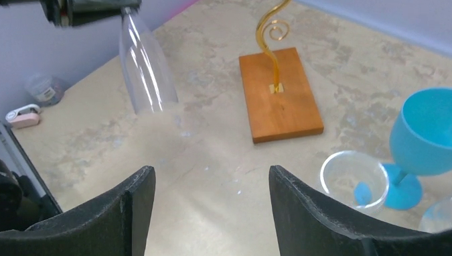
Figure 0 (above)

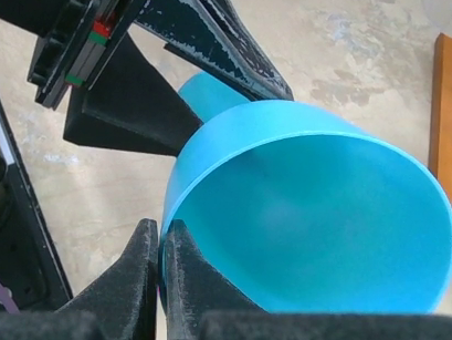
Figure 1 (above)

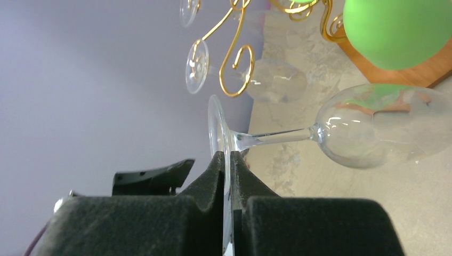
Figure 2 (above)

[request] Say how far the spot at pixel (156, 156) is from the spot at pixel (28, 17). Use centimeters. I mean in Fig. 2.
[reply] 42.9
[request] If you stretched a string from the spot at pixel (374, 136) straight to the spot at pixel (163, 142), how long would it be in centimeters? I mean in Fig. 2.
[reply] 61.4
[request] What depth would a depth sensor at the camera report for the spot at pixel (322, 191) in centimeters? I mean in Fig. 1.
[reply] 17.6
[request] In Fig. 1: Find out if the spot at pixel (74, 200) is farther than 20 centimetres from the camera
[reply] Yes.
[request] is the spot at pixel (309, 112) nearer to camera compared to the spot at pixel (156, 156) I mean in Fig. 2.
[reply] Yes.
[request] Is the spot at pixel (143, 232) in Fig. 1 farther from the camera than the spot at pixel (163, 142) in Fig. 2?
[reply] No.
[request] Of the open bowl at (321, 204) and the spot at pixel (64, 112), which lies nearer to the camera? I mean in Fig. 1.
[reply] open bowl at (321, 204)
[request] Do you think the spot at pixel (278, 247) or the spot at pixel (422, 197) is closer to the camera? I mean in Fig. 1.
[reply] spot at pixel (422, 197)
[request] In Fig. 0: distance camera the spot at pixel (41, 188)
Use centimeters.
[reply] 51.1
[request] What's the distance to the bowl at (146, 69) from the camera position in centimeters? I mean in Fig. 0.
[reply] 32.5
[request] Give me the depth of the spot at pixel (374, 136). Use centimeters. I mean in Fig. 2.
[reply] 15.5
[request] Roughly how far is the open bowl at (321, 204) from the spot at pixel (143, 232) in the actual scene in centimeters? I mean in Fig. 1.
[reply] 7.5
